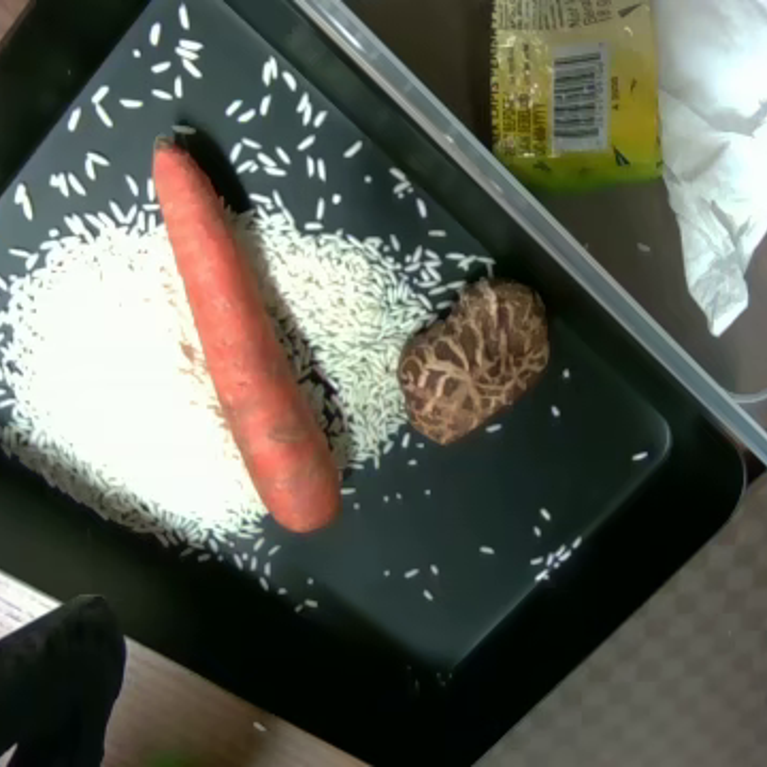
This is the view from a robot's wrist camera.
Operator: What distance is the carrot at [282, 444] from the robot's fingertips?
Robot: around 14.6 cm
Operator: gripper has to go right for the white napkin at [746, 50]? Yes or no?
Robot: yes
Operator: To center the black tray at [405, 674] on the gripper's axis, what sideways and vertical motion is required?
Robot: left by 1.9 cm; down by 18.0 cm
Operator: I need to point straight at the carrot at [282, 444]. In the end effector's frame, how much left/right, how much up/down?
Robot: left by 5.5 cm; down by 4.7 cm
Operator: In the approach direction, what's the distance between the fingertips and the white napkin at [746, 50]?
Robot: around 17.2 cm
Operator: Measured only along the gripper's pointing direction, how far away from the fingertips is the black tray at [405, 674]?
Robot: around 15.0 cm
